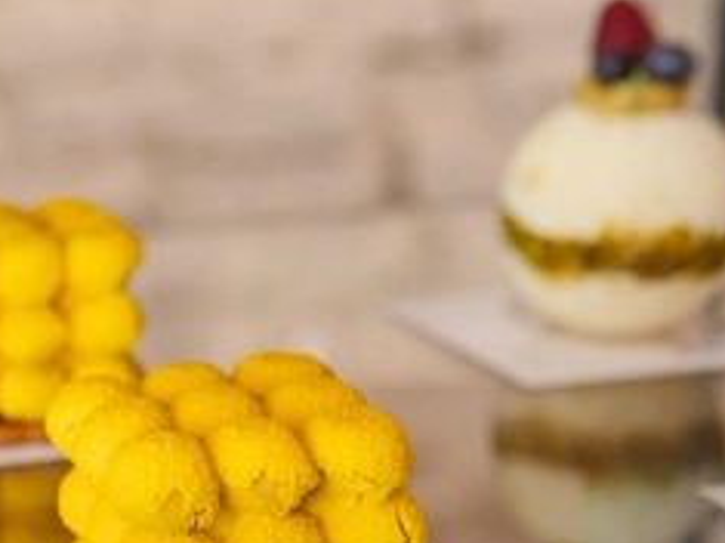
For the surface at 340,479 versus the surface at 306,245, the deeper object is the surface at 306,245.
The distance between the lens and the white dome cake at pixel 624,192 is 90.6 cm.
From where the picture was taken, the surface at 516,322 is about 94.7 cm away.
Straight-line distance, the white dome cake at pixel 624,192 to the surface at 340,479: 21.2 cm.
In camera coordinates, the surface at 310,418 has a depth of 73.8 cm.
